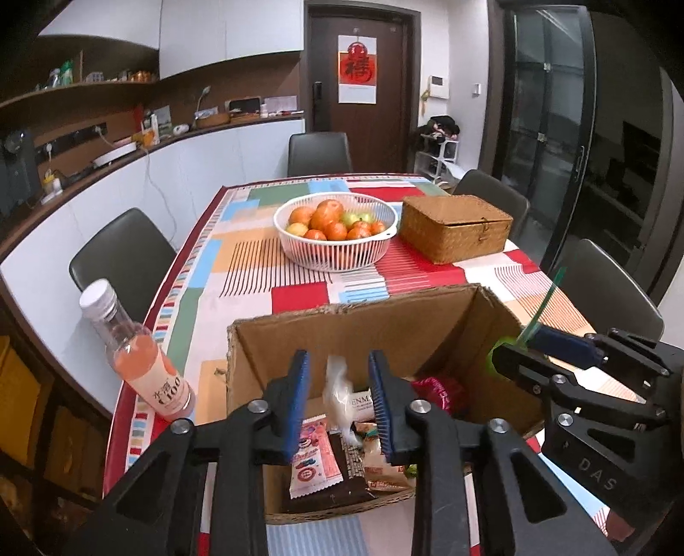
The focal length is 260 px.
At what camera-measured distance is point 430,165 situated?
77.82 inches

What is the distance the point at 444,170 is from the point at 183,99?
2200 millimetres

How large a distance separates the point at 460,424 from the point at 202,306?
0.448 meters

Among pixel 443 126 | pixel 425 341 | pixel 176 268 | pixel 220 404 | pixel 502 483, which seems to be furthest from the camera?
pixel 443 126

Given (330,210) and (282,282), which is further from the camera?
(330,210)

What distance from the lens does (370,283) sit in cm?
46.9

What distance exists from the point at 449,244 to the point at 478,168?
1.630m

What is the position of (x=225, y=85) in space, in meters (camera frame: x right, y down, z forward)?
(-0.873, -1.569, 1.411)

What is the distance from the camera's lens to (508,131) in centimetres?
129.5

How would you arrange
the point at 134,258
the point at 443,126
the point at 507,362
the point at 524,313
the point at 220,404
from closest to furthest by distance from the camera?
1. the point at 507,362
2. the point at 220,404
3. the point at 524,313
4. the point at 134,258
5. the point at 443,126

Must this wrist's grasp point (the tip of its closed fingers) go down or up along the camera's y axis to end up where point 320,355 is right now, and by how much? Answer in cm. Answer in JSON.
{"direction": "down", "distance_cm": 2.5}

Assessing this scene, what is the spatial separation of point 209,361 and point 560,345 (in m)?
0.396

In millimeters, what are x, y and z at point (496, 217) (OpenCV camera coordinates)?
(365, -168, 512)

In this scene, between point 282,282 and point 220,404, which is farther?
point 282,282

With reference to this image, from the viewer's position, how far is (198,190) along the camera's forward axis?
65.07 inches

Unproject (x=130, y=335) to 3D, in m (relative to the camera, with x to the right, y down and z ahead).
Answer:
(-0.204, 0.044, 0.194)

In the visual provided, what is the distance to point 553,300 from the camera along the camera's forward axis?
0.428 meters

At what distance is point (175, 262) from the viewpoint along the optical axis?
0.535 meters

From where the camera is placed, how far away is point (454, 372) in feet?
0.960

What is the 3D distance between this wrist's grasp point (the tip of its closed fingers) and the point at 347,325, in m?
0.088

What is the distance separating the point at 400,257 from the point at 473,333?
310 mm

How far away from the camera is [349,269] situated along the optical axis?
494 mm

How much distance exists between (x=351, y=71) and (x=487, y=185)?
179.1 centimetres

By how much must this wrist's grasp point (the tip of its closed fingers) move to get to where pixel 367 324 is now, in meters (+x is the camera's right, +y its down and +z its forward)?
(0.025, -0.006, 0.093)

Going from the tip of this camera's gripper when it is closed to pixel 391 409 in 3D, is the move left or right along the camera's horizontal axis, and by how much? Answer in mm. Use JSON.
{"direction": "right", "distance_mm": 18}

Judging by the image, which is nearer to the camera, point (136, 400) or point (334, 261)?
point (136, 400)

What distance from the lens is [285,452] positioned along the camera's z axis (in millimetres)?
64
